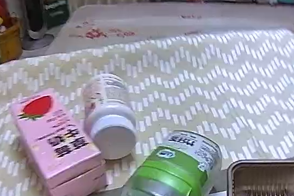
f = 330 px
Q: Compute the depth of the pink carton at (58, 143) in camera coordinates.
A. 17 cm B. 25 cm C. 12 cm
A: B
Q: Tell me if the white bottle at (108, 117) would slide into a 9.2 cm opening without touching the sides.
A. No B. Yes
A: B
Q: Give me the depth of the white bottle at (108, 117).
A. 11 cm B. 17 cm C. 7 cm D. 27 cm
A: D
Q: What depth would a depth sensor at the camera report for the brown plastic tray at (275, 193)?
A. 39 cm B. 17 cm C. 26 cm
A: C
